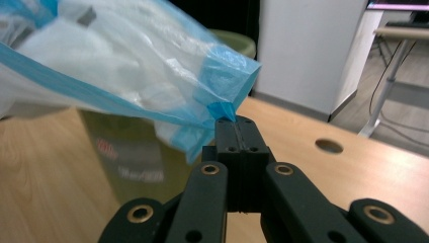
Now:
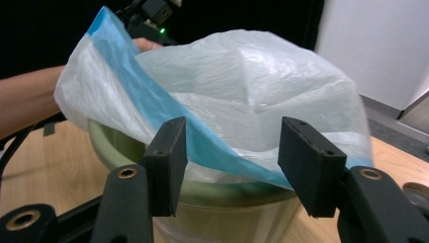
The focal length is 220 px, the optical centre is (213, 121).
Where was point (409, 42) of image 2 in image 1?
[326, 58]
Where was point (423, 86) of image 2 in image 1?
[342, 94]
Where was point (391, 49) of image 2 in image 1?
[314, 64]
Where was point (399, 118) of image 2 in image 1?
[329, 122]
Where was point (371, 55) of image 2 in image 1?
[301, 70]
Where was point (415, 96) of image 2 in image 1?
[337, 103]
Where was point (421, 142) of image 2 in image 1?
hidden
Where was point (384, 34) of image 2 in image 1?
[308, 53]
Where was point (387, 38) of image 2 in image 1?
[310, 56]
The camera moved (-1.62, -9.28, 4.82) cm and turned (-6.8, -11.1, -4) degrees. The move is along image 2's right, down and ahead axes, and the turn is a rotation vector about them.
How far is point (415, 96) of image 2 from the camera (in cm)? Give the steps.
Same point in image 1: (337, 103)
Lens distortion: small
Without the rotation = (337, 103) rotated by (6.8, 11.1, 4) degrees = (406, 83)
Disparity in y = 83 − 96 = -13 px
Pixels from centre = 83 − 121 = -38 px
Depth = (focal length × move down − pixels from centre × move ahead) ÷ disparity = (220 × (-9.28) − (-38) × 4.82) ÷ (-13) = (-2041.6 − (-183.16)) ÷ (-13) = -1858.44 ÷ (-13) = 143.0 cm
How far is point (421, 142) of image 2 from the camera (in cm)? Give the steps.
Same point in image 1: hidden, so can't triangulate
Depth ≈ 129.8 cm
